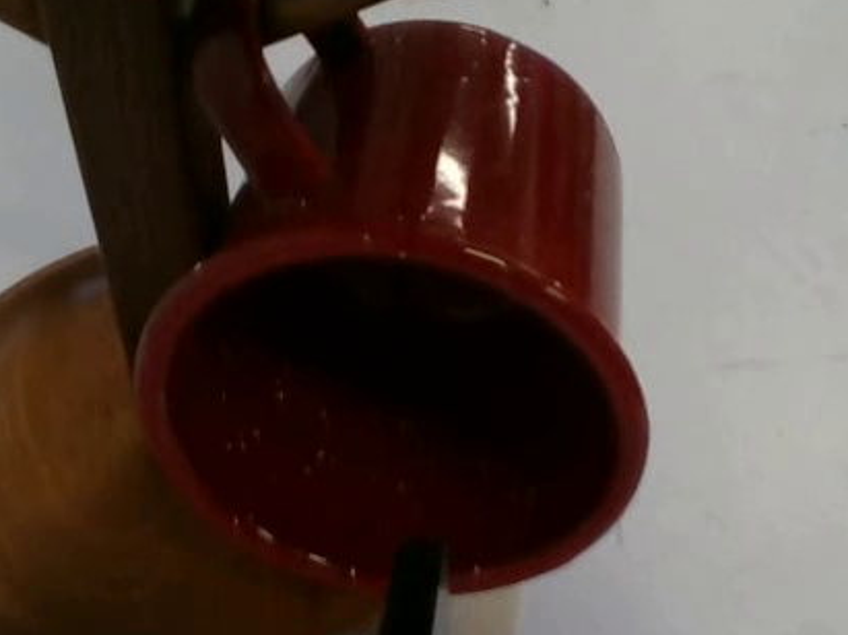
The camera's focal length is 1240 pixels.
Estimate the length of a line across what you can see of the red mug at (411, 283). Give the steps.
Real size ≈ 12.2 cm
Opposite edges: (363, 585), (453, 23)
Apparent size = √((453 − 363)² + (585 − 23)²) = 569 px
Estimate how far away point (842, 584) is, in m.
0.325
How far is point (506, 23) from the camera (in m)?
0.491
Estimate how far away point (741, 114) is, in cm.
45.9
